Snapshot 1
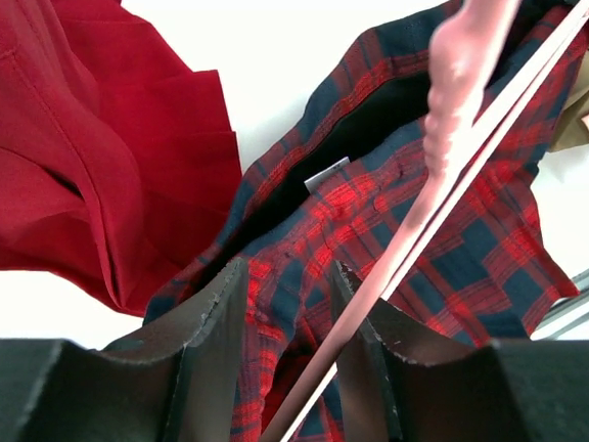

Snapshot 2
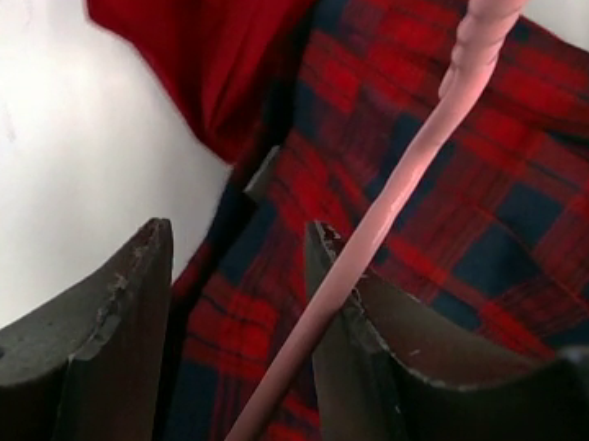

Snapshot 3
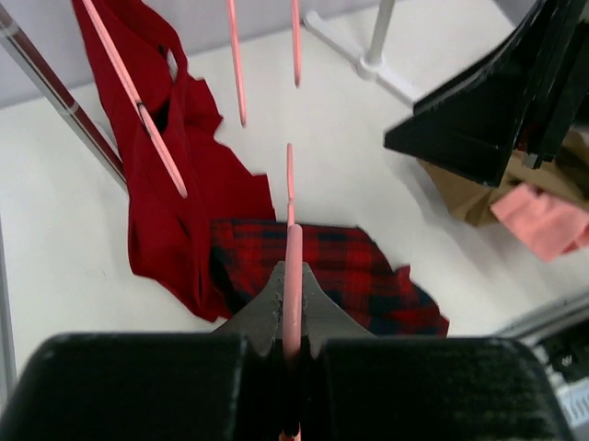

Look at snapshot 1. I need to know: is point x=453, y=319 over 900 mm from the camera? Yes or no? no
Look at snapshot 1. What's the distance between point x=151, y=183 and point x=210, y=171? about 60 mm
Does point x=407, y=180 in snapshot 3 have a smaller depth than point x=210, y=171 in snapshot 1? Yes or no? no
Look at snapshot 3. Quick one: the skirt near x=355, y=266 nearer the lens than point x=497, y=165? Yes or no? no
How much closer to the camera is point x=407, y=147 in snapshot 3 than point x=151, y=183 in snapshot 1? 164 mm
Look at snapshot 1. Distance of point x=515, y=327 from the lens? about 401 mm
